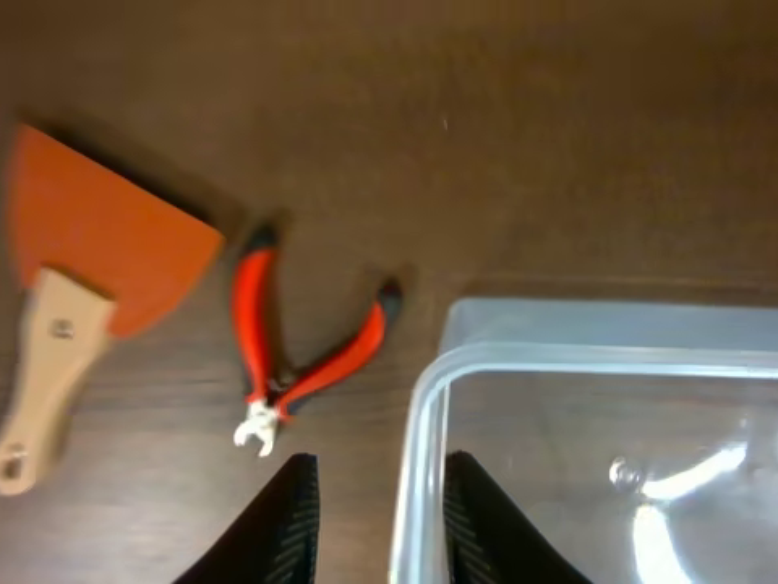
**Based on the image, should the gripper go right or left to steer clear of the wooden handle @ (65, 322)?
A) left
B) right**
B) right

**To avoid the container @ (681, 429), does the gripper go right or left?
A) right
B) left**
B) left

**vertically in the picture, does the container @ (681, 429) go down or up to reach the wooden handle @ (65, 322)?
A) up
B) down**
A) up

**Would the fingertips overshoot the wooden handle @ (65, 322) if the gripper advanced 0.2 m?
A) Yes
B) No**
A) Yes

